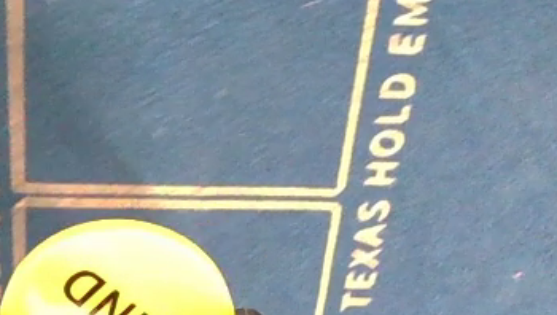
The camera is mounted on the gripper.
Verify: the spot at (77,244) has smaller depth from the camera than the spot at (497,174). Reply YES or NO.
Answer: YES
Is the camera more than 0.4 meters away from the spot at (525,188)? Reply YES or NO.
Answer: NO
Please tell me the depth of the spot at (228,116) as seen from the camera.
Answer: 0.181 meters
what depth is the spot at (446,218) at
Answer: 0.207 meters
Where along the depth axis is the spot at (236,186), counting from the camera?
Answer: 0.188 meters
How far is the spot at (228,116) to the spot at (525,188)?
Answer: 0.088 meters
From this vantage point, how far off is the spot at (342,120)?
Answer: 0.190 meters
